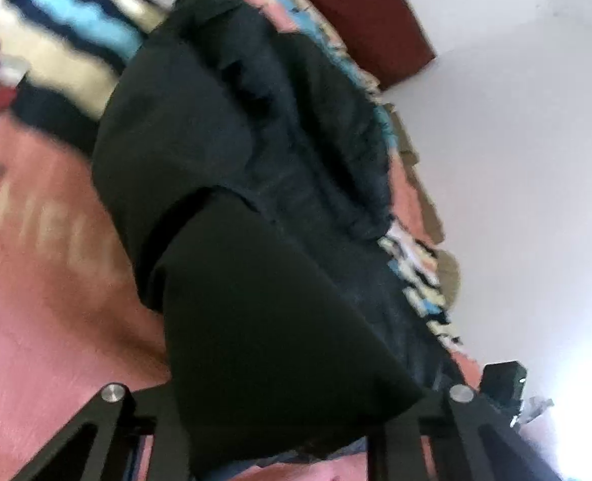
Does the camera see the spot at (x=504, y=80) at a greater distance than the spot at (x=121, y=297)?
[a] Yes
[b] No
a
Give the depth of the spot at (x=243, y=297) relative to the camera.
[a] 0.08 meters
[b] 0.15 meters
a
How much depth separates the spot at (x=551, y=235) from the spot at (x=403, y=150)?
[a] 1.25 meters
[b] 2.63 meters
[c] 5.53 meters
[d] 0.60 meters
d
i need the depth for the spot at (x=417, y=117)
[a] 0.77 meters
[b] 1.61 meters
b
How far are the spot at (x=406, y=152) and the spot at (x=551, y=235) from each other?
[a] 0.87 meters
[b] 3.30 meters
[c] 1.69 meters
a
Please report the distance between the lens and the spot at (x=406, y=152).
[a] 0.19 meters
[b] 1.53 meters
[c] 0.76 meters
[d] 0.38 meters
b
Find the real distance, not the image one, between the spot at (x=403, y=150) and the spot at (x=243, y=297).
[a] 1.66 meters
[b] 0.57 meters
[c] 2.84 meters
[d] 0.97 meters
a
